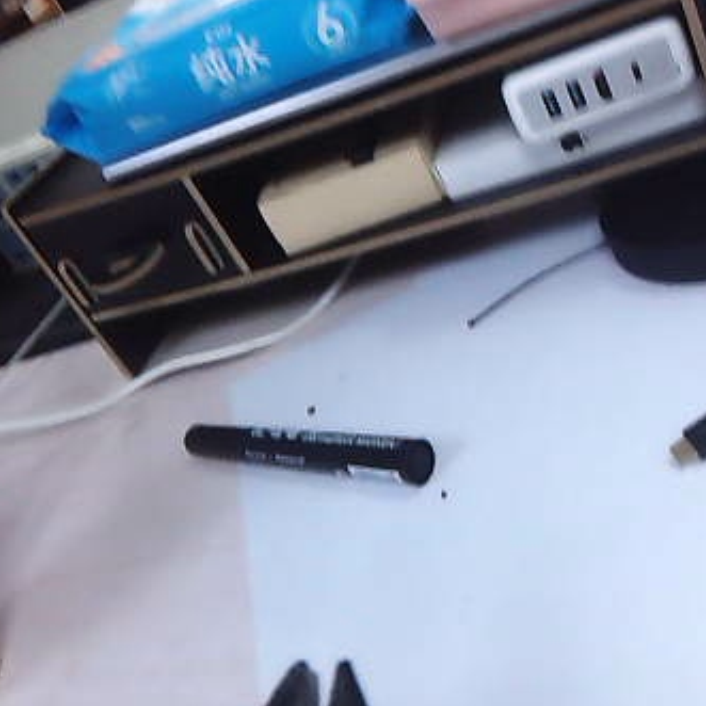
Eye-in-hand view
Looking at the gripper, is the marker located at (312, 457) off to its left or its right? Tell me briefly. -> Confirmed: left.
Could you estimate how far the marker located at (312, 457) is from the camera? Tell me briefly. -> Estimated at 0.392 metres.
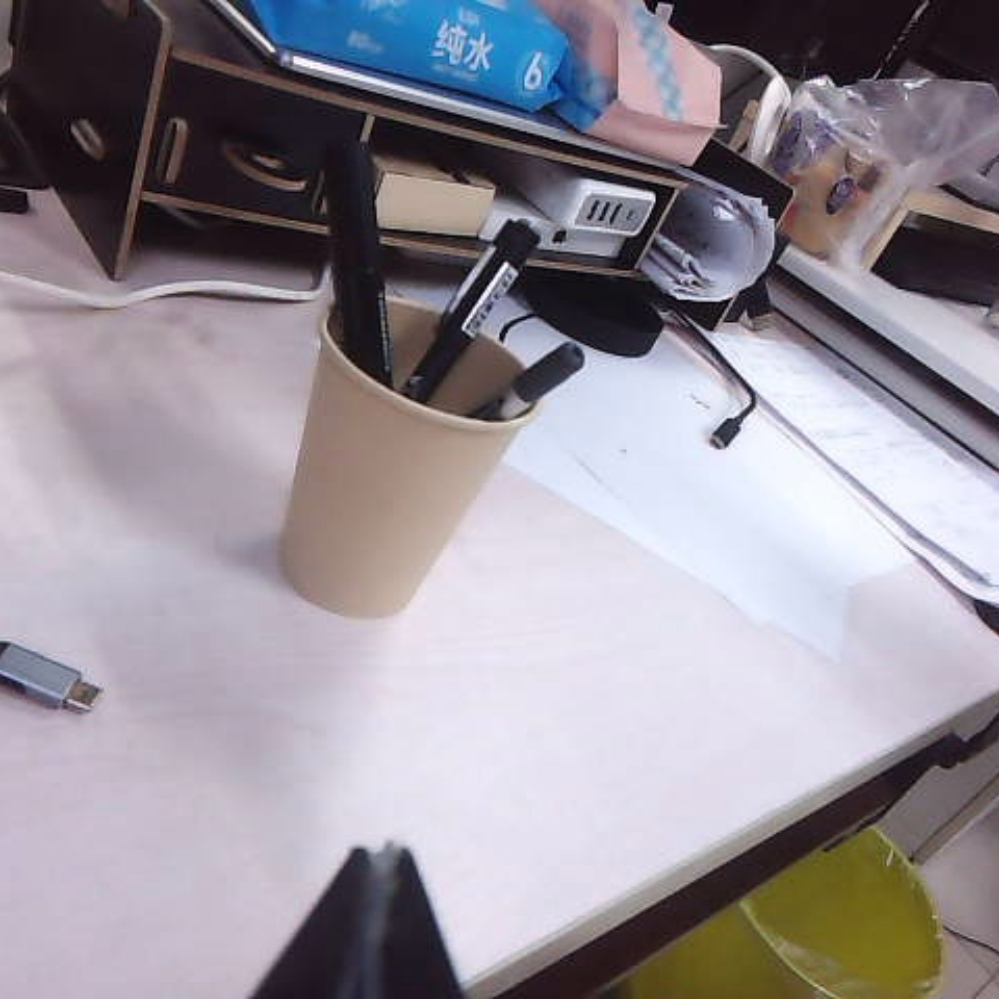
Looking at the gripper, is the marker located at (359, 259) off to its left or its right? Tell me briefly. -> Confirmed: left.
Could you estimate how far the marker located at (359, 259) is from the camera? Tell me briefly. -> Estimated at 0.287 metres.
